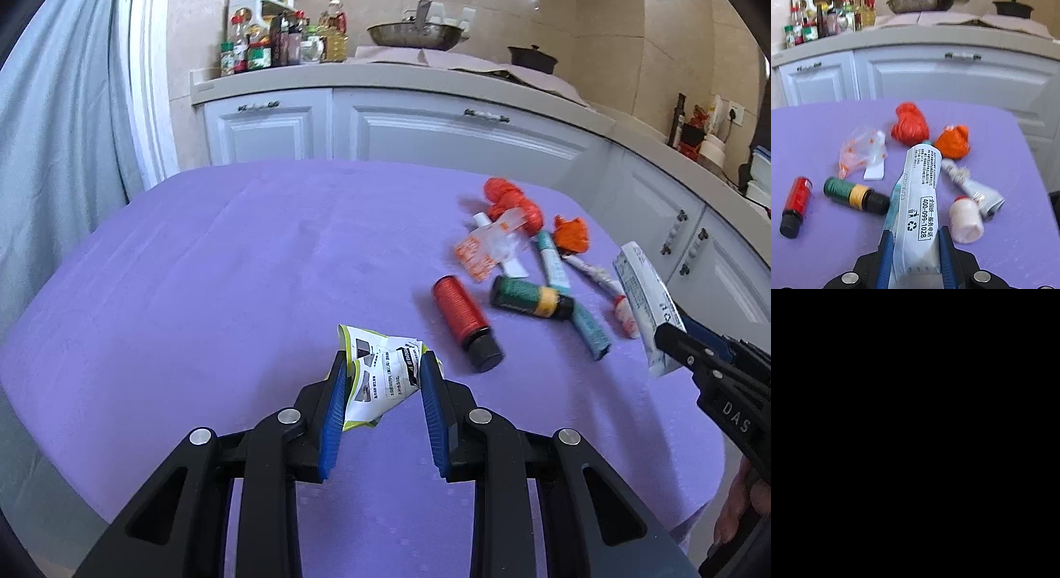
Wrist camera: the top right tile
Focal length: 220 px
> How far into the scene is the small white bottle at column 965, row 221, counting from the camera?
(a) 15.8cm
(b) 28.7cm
(a)
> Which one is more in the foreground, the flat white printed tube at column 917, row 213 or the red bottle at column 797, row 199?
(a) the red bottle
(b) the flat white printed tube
(b)
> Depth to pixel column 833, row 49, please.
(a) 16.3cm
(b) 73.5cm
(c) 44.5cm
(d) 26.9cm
(b)
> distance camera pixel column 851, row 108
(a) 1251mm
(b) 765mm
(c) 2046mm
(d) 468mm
(d)
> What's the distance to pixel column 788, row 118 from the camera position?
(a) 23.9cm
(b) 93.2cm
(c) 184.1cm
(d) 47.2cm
(d)
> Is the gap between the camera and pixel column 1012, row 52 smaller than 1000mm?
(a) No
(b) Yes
(b)
